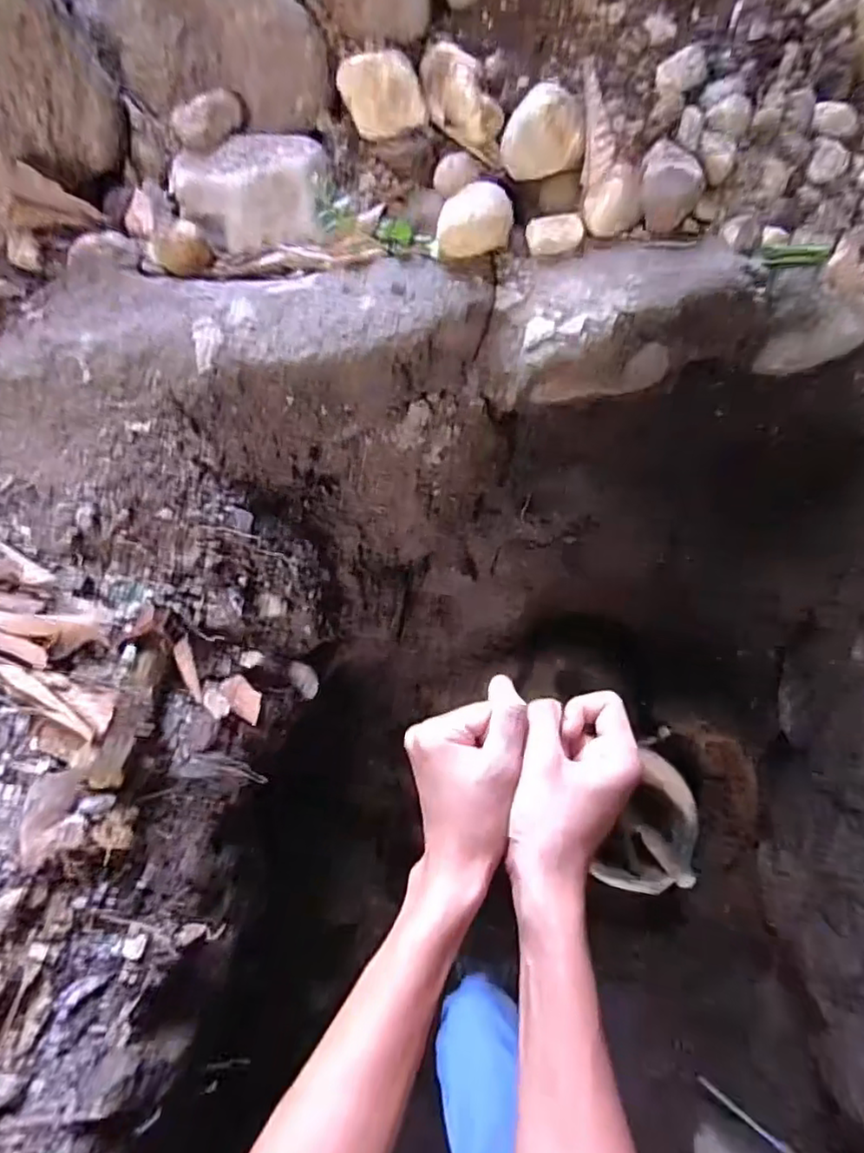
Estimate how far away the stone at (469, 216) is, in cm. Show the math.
Edges: (474, 182), (474, 258)
Physical size ≈ 7.4 cm
Size in pixels = 258 − 182 = 76 px
Focal length ≈ 620 px
Distance = focal length × physical size / size in pixels = 620 × 7.4 / 76 = 60.4 cm
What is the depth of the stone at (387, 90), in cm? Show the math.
Edges: (365, 51), (396, 138)
Physical size ≈ 9.2 cm
Size in pixels = √((396 − 365)² + (138 − 51)²) = 92 px
Distance = focal length × physical size / size in pixels = 620 × 9.2 / 92 = 62.0 cm
